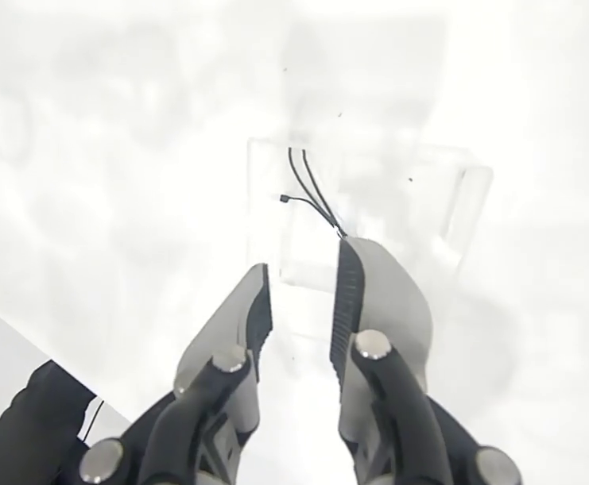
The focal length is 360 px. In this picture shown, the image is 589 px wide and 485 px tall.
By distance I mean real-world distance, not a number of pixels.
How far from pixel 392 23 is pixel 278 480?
32.6cm

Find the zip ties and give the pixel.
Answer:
(314, 202)

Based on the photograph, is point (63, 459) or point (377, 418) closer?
point (377, 418)

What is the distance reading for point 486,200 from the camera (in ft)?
0.539

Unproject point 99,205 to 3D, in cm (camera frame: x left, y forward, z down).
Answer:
(13.0, 23.9, -2.4)

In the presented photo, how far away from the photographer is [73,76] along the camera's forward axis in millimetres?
211

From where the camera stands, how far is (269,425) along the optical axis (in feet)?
0.874

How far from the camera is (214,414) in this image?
0.241 ft

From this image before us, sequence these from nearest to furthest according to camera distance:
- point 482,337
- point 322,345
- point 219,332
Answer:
point 219,332 < point 482,337 < point 322,345

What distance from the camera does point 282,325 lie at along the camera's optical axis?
22.9 cm

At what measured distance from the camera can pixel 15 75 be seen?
0.729ft

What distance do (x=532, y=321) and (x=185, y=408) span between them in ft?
0.580

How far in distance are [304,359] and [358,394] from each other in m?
0.159

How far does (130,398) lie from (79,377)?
5.4 cm

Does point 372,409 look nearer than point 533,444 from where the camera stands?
Yes

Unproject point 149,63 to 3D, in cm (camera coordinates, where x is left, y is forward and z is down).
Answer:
(7.7, 19.4, -9.4)

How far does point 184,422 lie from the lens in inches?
2.77

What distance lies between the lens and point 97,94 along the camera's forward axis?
0.210 m
